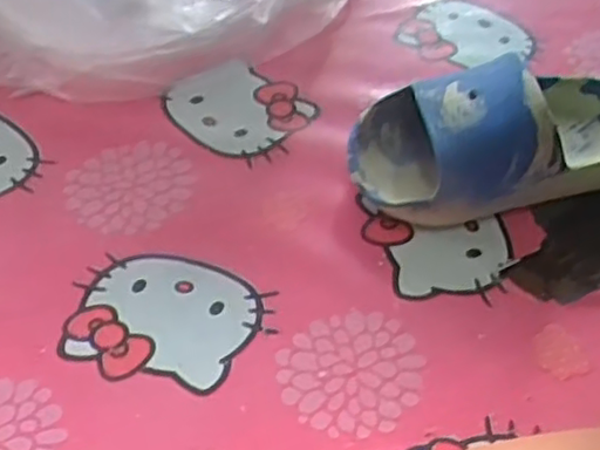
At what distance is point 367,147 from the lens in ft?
1.42

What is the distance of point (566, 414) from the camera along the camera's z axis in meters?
0.35

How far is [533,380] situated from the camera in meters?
0.36

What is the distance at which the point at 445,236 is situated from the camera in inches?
16.12

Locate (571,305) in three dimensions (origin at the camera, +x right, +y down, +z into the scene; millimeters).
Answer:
(135, 40, 384)

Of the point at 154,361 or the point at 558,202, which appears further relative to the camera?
the point at 558,202

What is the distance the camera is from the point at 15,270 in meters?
0.39

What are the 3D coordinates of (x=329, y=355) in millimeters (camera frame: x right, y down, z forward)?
(14, 61, 366)

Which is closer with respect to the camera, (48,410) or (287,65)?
(48,410)

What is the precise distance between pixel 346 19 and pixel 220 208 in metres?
0.18

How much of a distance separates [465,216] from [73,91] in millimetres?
239

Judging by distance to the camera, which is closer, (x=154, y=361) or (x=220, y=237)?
(x=154, y=361)

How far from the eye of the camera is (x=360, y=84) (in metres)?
0.49

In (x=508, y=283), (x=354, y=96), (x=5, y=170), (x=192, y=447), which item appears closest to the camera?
(x=192, y=447)

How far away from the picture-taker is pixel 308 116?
0.46 metres

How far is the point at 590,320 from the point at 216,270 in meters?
0.19

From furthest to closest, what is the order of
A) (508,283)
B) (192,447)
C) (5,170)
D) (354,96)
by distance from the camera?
1. (354,96)
2. (5,170)
3. (508,283)
4. (192,447)

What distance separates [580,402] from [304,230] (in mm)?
160

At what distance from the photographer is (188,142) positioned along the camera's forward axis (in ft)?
1.47

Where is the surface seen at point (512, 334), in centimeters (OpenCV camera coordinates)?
(10.2, 5.3, 37.3)

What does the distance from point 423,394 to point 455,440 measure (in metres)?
0.03

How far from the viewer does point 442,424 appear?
0.35 metres

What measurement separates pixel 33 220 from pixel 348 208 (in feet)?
0.54
